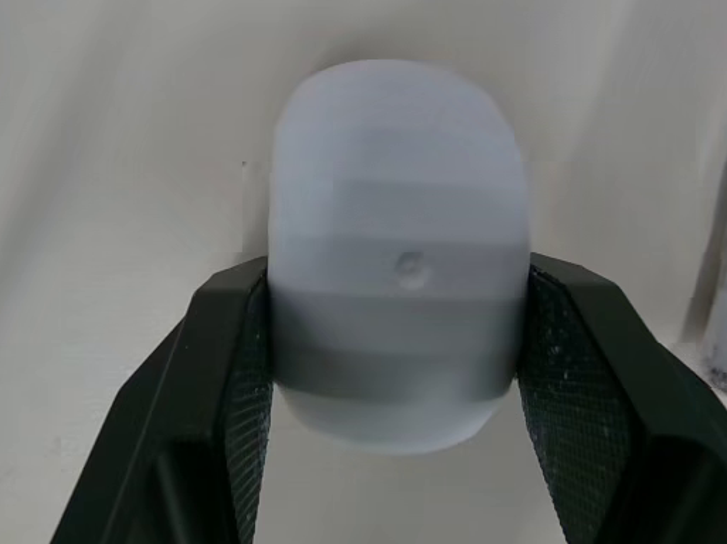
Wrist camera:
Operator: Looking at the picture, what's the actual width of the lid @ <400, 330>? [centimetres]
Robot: About 3.9 centimetres.
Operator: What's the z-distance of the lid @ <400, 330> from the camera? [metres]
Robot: About 0.080 metres.
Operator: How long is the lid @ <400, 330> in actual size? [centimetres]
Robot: About 6.0 centimetres.
